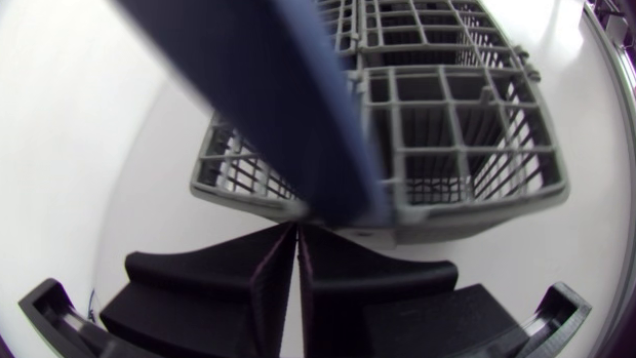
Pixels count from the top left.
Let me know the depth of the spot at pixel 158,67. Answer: around 41.7 cm
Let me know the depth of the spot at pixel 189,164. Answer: around 30.2 cm
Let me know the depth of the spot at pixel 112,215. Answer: around 37.6 cm
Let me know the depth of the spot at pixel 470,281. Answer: around 14.5 cm
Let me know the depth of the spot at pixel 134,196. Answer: around 34.8 cm
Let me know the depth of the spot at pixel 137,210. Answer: around 32.9 cm
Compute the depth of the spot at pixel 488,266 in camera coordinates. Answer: around 14.3 cm
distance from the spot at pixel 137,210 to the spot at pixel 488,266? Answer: around 50.2 cm
